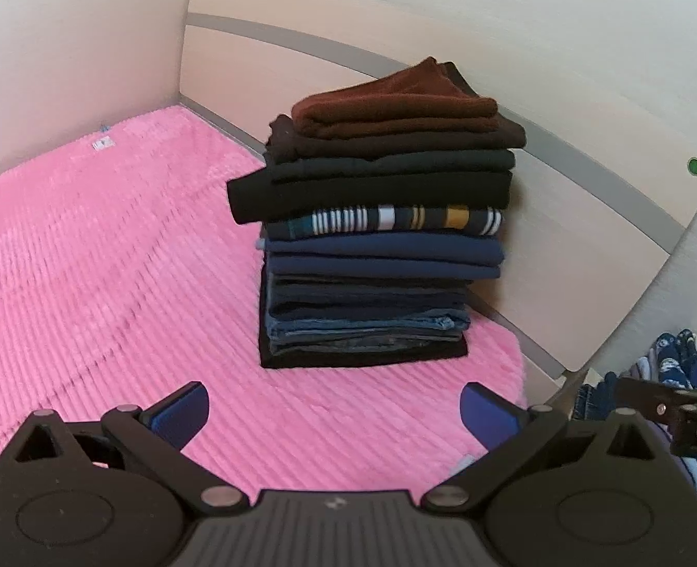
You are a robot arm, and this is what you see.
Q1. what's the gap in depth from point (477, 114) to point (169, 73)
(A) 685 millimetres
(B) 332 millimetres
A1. A

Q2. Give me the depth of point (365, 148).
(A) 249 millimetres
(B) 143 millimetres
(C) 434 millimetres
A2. C

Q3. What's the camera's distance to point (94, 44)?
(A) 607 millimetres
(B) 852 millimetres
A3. B

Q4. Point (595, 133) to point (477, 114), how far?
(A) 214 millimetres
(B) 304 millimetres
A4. A

